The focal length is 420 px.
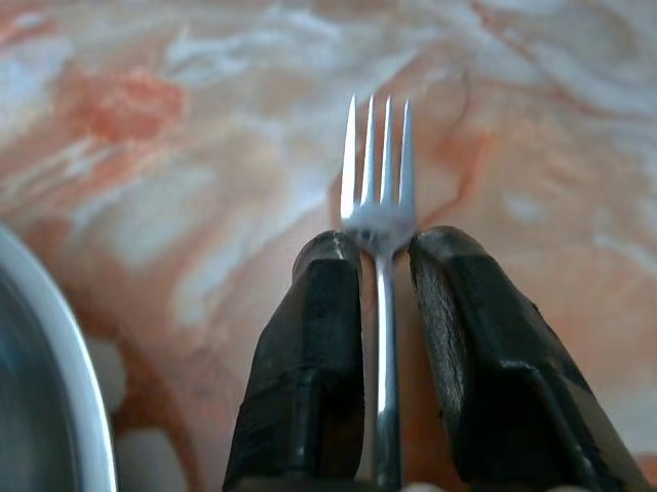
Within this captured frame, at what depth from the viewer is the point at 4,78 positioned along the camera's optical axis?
0.544 feet

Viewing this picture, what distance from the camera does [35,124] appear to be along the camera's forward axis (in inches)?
5.96

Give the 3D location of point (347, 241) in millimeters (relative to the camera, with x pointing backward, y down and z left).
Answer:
(-108, -1, -5)

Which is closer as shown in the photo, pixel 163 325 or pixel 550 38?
pixel 163 325

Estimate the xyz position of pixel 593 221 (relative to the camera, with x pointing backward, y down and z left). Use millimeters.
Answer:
(-135, -8, -87)

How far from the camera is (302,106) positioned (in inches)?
6.34

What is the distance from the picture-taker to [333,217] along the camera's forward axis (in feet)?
0.425

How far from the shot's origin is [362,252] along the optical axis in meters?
0.132

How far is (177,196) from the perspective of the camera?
0.439 ft

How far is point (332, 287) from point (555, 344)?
37mm

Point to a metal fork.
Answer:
[379,222]

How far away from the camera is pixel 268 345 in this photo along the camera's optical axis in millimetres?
69

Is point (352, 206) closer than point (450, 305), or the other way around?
point (450, 305)

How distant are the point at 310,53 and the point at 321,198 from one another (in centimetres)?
8.5

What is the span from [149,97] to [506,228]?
14.1 centimetres

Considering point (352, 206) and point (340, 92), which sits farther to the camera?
point (340, 92)

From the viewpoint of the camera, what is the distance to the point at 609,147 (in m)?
0.155

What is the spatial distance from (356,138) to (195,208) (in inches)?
2.44
